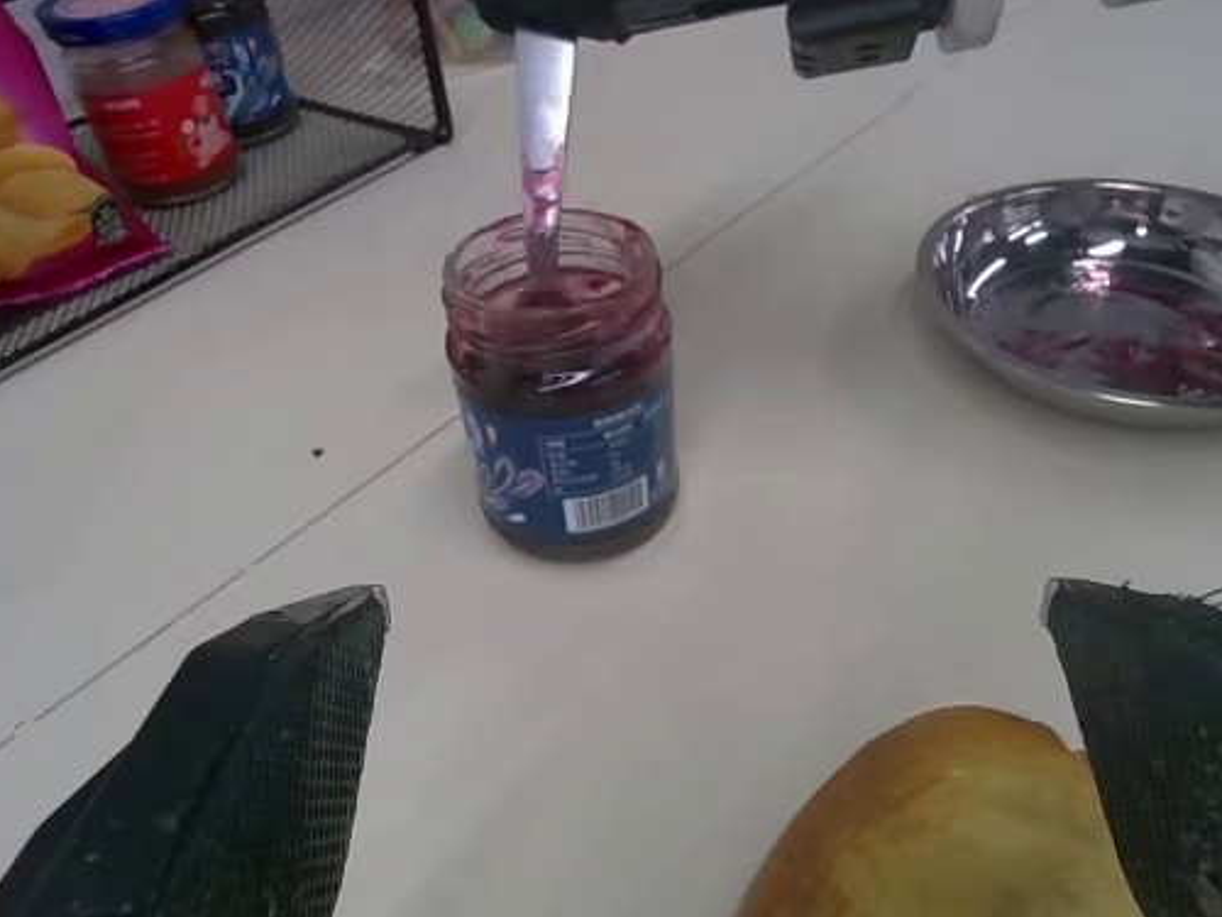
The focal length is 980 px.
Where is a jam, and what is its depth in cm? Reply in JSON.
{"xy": [560, 365], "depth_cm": 23.3}
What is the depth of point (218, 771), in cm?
6.4
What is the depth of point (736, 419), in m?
0.317
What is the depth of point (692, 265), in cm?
38.9
